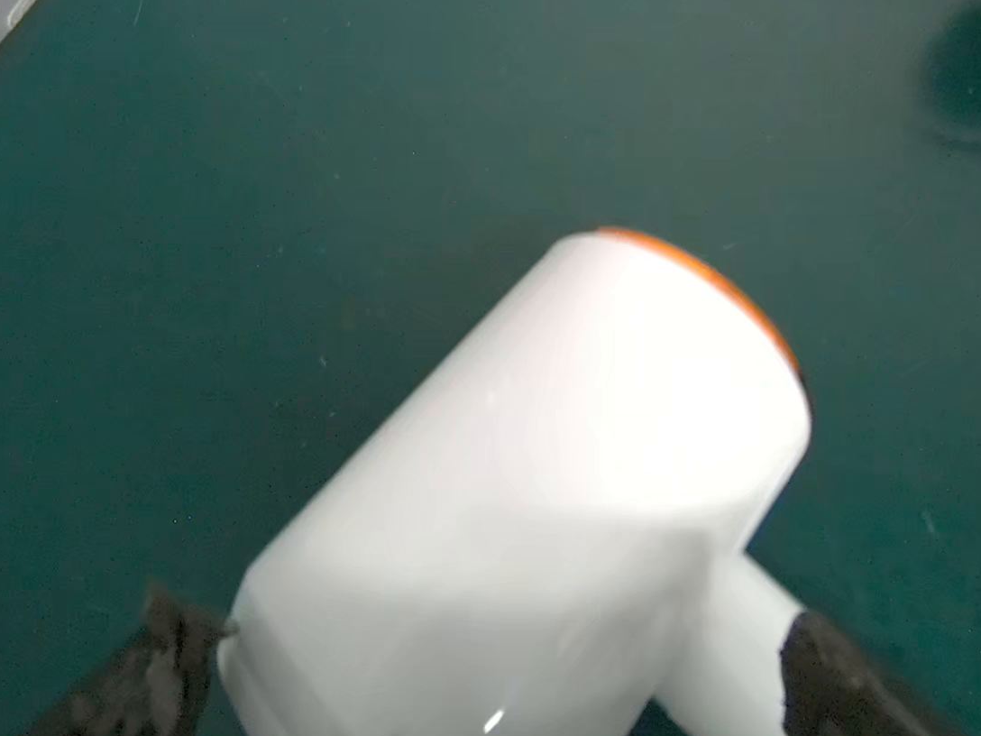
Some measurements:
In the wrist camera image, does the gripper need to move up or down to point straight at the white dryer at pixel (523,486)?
Go up to aim at the white dryer at pixel (523,486).

